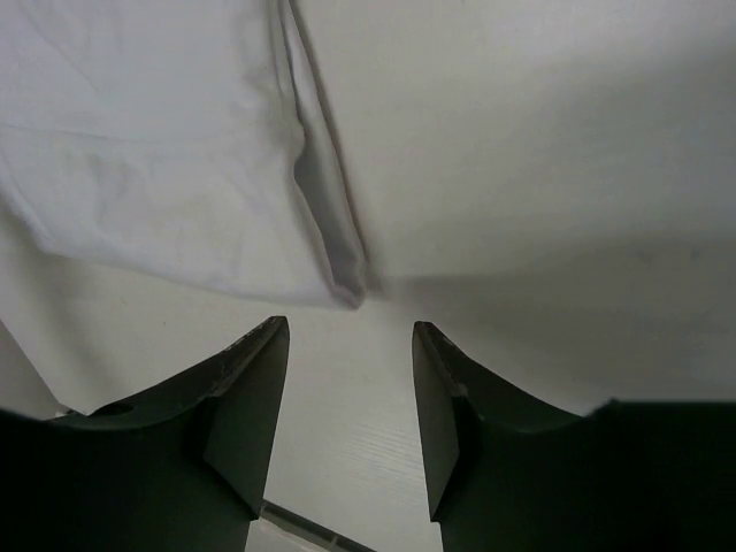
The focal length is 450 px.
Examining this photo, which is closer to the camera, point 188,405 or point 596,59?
point 188,405

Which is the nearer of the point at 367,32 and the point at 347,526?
the point at 367,32

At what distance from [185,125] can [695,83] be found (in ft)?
0.66

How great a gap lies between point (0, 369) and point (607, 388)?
2.634 feet

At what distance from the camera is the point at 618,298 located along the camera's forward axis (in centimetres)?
14.1

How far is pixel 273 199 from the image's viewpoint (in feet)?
0.65

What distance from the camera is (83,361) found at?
20.77 inches

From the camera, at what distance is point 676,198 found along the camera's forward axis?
0.12m

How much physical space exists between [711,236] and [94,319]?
0.48m

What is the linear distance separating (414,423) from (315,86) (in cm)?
16.4

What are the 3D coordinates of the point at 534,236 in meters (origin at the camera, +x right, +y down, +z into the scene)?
(0.054, -0.015, 0.147)

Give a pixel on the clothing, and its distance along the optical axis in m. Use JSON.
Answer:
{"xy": [151, 151], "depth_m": 0.238}

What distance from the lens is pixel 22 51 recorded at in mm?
266

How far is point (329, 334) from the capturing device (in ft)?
0.77

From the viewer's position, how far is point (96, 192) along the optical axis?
28.9 cm

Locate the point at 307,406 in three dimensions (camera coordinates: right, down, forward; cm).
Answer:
(-3.8, 7.8, 28.4)

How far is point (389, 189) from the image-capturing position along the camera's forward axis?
17.0cm

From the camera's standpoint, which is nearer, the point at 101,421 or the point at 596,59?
the point at 101,421
